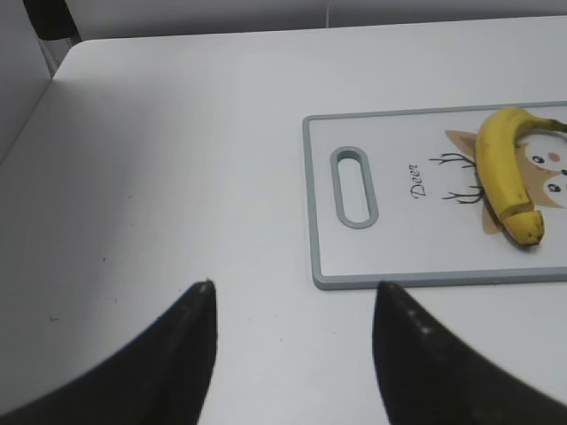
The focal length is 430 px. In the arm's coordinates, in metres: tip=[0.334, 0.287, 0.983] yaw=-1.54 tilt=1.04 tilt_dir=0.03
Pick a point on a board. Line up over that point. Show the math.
Board: at (354, 257)
Spot straight below the gripper: below the picture
Gap right in the picture ~ 0.060 m
Gap up in the picture ~ 0.154 m
Picture right, in the arm's axes = (cos(yaw), sin(yaw)) = (cos(-1.54), sin(-1.54)) = (0.031, -1.000)
Picture up, in the arm's axes = (-sin(yaw), cos(yaw)) = (1.000, 0.031)
Move = gap right * picture right + gap up * picture up = 0.060 * (0.031, -1.000) + 0.154 * (1.000, 0.031) = (0.156, -0.055) m
Goal = tip + move = (0.334, 0.287) + (0.156, -0.055) = (0.490, 0.232) m
Length of the move = sqrt(0.156**2 + (-0.055)**2) = 0.165 m
Lined up to begin with (within 0.02 m)? 0.165 >= 0.02, so no
